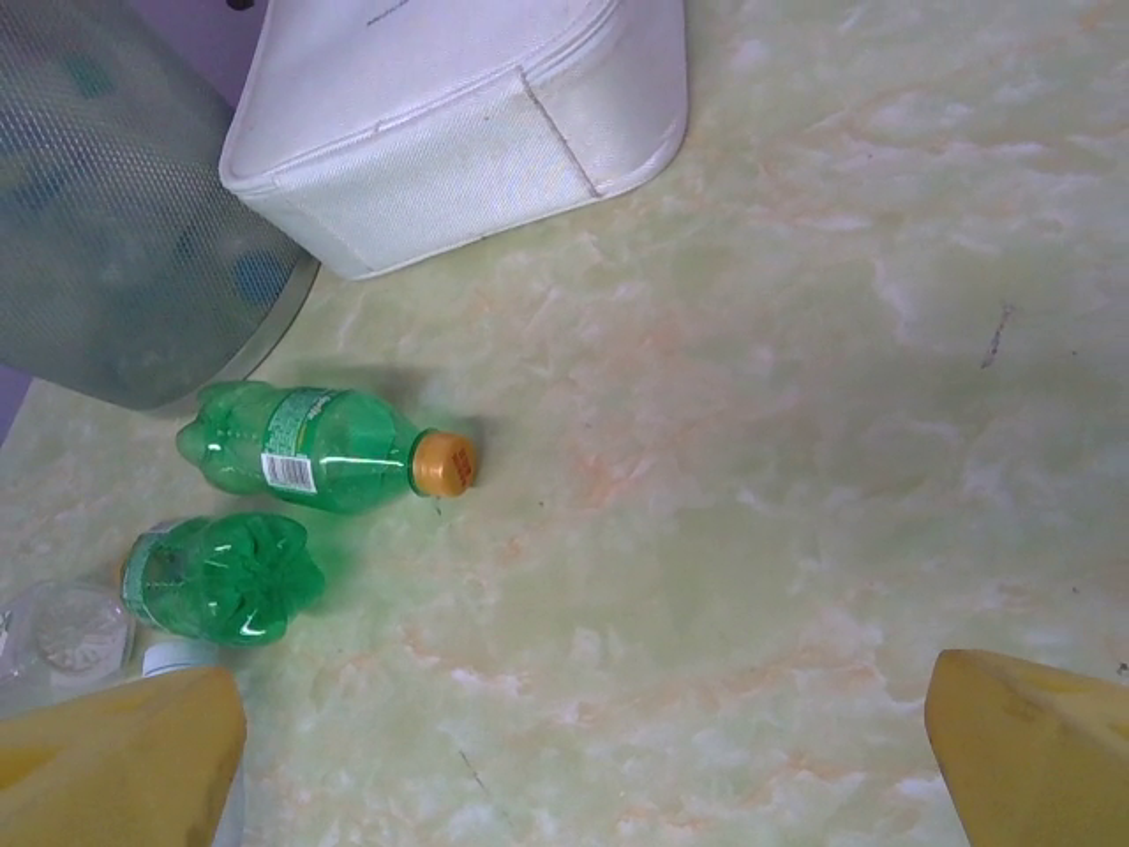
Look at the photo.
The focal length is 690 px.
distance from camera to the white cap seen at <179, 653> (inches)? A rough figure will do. 13
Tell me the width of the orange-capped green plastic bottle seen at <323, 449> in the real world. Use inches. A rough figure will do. 2
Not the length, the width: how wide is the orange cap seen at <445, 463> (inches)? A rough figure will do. 1
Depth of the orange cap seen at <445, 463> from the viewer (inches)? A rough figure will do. 12
